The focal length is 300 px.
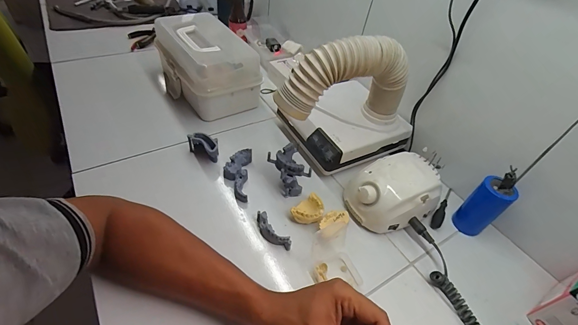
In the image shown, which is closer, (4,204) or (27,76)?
(4,204)

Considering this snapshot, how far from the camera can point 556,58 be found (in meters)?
0.444

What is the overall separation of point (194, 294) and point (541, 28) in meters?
0.597

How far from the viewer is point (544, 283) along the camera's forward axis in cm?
44.8

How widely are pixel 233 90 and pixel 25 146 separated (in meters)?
1.341

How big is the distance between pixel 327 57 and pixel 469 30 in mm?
234

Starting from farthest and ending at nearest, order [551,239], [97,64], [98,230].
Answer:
[97,64] → [551,239] → [98,230]

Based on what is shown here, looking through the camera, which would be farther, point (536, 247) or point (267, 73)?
point (267, 73)

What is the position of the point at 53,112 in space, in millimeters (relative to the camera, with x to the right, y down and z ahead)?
(-1094, -230, 1376)

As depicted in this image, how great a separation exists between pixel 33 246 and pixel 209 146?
0.293 m

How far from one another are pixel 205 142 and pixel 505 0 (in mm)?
503

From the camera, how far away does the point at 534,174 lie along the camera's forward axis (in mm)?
509

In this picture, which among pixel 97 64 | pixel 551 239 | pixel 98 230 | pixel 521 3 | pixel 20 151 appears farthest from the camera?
pixel 20 151

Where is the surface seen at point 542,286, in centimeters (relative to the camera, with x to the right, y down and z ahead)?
(38.2, 18.7, 44.8)

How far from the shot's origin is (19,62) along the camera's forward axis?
0.747m

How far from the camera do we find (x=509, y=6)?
418mm

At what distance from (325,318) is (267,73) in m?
0.611

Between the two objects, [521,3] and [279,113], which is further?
[279,113]

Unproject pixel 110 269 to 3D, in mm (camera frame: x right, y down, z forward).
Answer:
(-212, 127, 352)

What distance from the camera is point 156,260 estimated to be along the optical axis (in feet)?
1.118

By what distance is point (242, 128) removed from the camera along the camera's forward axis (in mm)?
636

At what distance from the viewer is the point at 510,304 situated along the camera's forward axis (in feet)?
1.446

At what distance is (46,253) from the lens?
27.7 centimetres
